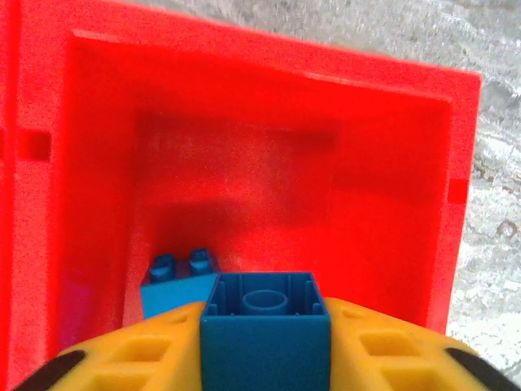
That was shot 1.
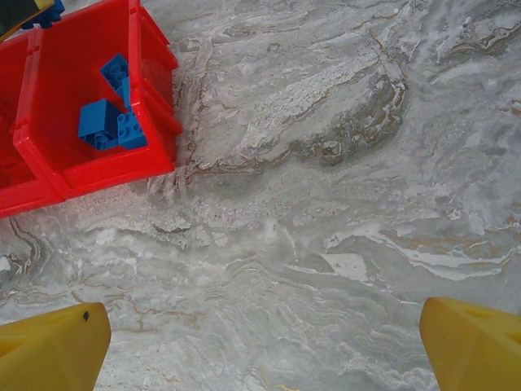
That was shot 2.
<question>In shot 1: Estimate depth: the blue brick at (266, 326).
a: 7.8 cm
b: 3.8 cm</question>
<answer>a</answer>
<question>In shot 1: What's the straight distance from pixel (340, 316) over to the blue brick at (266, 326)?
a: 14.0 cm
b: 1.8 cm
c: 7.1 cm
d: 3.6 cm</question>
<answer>b</answer>
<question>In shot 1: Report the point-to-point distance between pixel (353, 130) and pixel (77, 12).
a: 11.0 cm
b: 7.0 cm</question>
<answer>a</answer>
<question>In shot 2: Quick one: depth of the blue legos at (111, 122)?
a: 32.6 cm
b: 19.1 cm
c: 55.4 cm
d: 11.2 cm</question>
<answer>a</answer>
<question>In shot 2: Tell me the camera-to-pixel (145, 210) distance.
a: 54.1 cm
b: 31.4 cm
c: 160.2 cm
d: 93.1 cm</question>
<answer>b</answer>
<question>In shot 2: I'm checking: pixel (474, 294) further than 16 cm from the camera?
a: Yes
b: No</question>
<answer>a</answer>
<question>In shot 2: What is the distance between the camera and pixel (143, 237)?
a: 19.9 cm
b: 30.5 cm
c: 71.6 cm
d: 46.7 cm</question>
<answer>b</answer>
